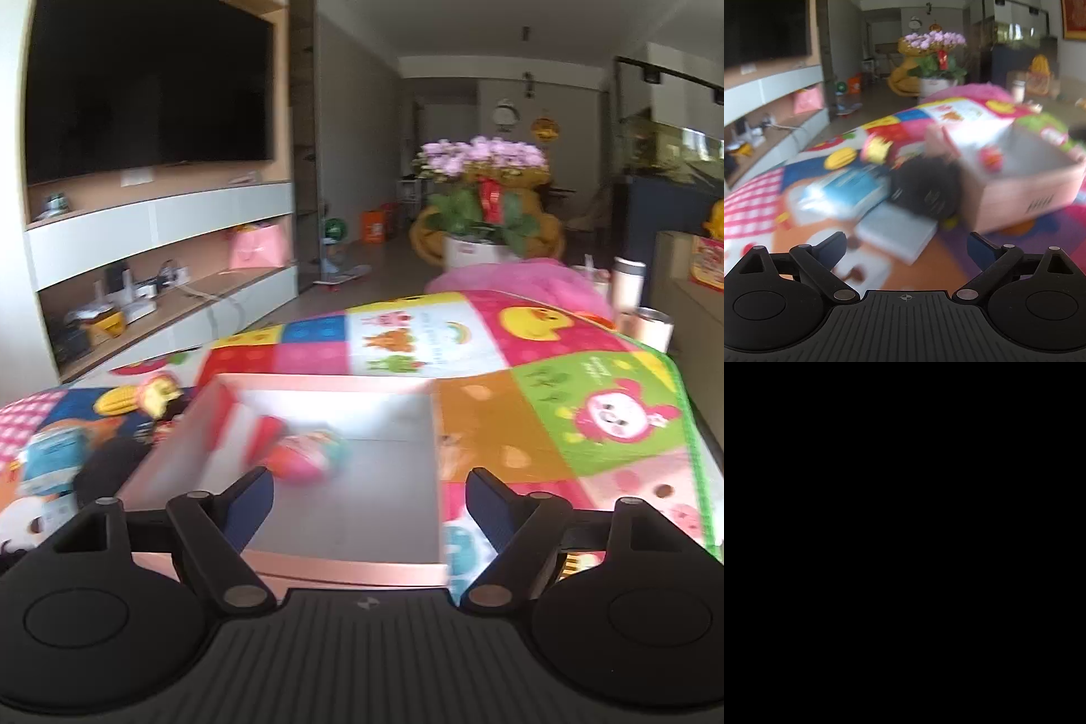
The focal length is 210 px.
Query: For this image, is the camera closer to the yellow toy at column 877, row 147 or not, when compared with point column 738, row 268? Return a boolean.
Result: False
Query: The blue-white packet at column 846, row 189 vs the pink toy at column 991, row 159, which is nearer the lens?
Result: The blue-white packet
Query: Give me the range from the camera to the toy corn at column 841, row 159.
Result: 363 millimeters
